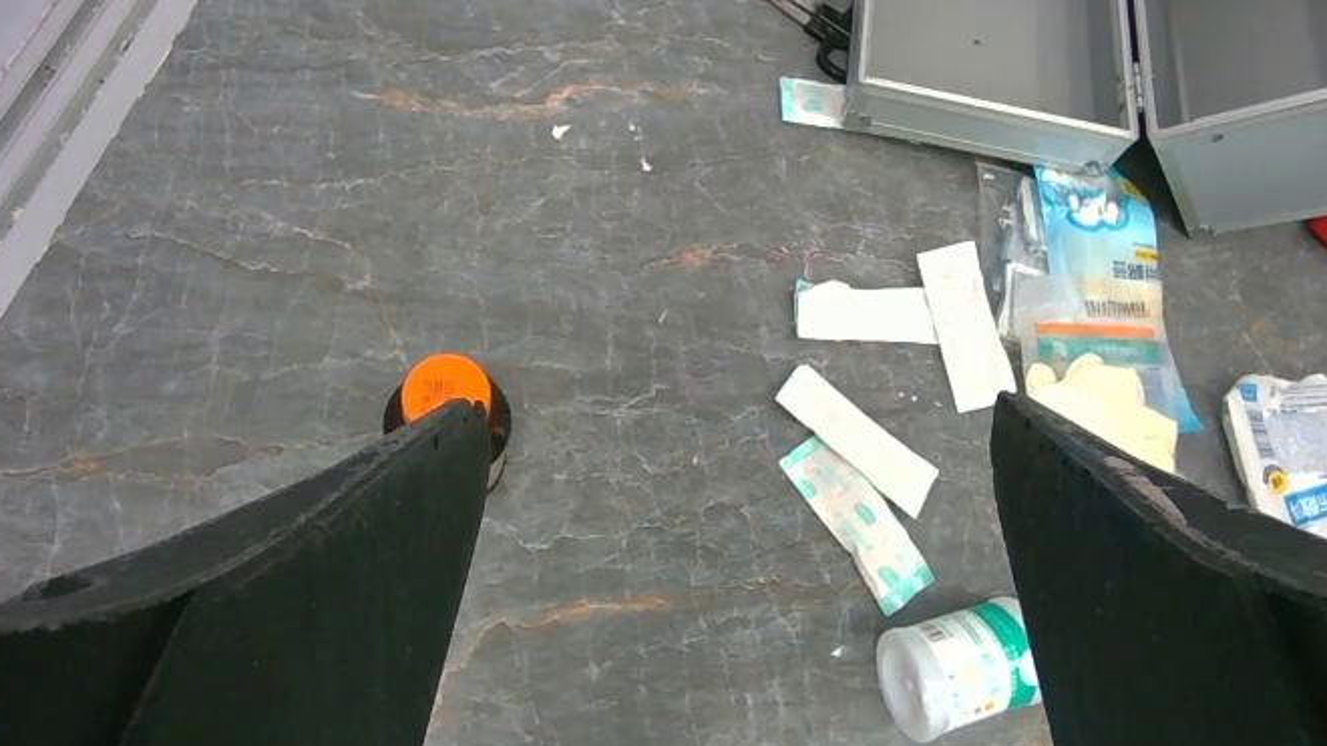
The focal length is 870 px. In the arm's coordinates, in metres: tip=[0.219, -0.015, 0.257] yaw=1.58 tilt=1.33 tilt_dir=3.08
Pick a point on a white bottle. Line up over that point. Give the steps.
White bottle: at (956, 668)
Going straight down, the gripper lands at: (573, 592)
Gap right in the image ≈ 0.153 m
Gap up in the image ≈ -0.031 m
Image right, in the arm's axes = (cos(yaw), sin(yaw)) = (cos(1.58), sin(1.58)) = (-0.009, 1.000)
Image up, in the arm's axes = (-sin(yaw), cos(yaw)) = (-1.000, -0.009)
Move = gap right × image right + gap up × image up = 0.153 × (-0.009, 1.000) + (-0.031) × (-1.000, -0.009) = (0.030, 0.153) m
Goal = tip + move = (0.219, -0.015) + (0.030, 0.153) = (0.249, 0.138) m
Length of the move = √(0.030² + 0.153²) = 0.156 m
Lined up to begin with (within 0.02 m)? 0.156 ≥ 0.02, so no
